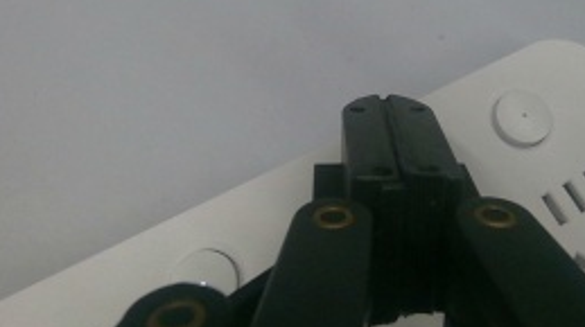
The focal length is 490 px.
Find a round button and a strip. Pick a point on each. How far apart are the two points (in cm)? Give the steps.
Round button: at (522, 118), depth ≈ 12.3 cm
Strip: at (583, 208), depth ≈ 11.5 cm
Difference across the image ≈ 2.4 cm
Depth difference = 12.3 - 11.5 = 0.8 cm
Total distance = √(difference across the image² + depth difference²) = √(2.4² + 0.8²) = 2.5 cm
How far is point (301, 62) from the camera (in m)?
0.162
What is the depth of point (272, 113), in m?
0.155
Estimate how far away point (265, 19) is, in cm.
16.8
